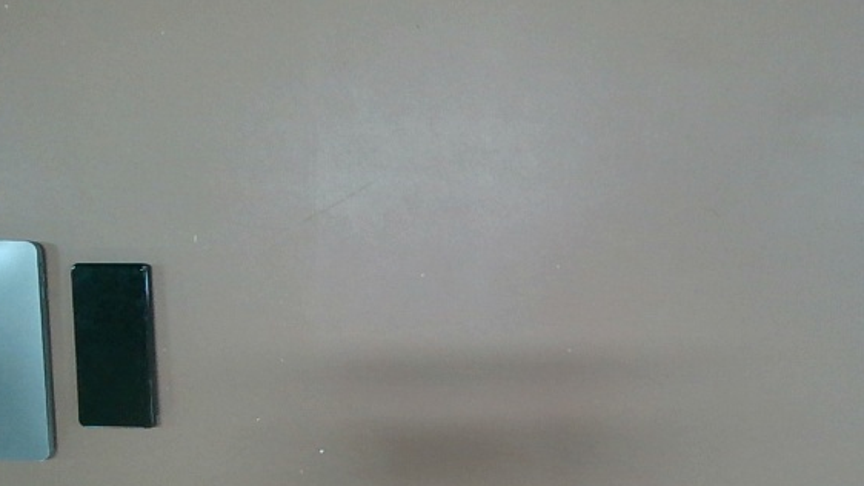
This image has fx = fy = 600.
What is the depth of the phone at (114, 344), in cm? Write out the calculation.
Real size ≈ 15.7 cm
Opposite edges: (111, 263), (118, 426)
Apparent size = √((118 - 111)² + (426 - 263)²) = 163 px
Depth = focal length × real size / apparent size = 600 × 15.7 / 163 = 57.8 cm
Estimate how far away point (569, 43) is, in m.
0.532
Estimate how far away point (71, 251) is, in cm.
55.8
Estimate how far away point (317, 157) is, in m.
0.546
